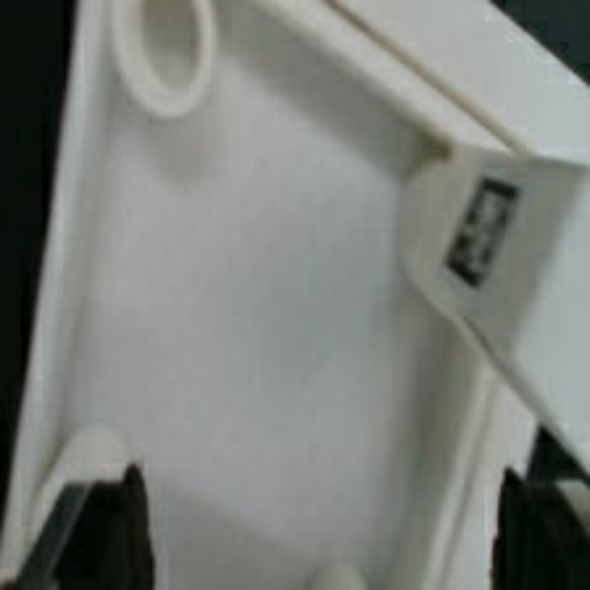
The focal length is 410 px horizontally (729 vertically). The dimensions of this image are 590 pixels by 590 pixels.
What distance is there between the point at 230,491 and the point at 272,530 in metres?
0.023

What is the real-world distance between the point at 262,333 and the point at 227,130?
2.00 inches

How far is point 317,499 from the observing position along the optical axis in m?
0.196

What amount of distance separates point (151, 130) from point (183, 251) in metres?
0.030

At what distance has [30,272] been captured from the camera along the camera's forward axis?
170 mm

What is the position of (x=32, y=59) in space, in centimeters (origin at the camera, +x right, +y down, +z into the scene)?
(-10.3, -5.0, 16.0)

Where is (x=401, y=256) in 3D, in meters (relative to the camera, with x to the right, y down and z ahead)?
(0.045, -0.008, 0.184)

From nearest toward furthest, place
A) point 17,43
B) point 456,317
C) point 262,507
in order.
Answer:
point 456,317, point 17,43, point 262,507

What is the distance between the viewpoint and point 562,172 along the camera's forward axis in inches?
4.03

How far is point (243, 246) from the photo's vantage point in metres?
0.178

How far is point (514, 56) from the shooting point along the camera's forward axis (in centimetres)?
15.6

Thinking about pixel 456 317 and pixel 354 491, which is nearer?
pixel 456 317

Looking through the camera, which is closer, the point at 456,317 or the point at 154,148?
the point at 456,317

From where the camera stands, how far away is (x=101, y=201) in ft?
0.555

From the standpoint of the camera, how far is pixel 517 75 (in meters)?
0.157

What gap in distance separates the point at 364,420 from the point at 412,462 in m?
0.026

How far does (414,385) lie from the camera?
0.193 m

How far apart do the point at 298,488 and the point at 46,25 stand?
150mm

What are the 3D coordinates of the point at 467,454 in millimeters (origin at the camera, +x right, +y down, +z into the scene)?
(68, 38, 170)

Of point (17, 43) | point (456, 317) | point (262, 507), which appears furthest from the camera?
point (262, 507)

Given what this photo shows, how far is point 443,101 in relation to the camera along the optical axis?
0.155 meters

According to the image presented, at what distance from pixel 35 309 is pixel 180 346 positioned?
59 mm

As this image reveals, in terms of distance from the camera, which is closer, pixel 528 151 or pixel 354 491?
pixel 528 151
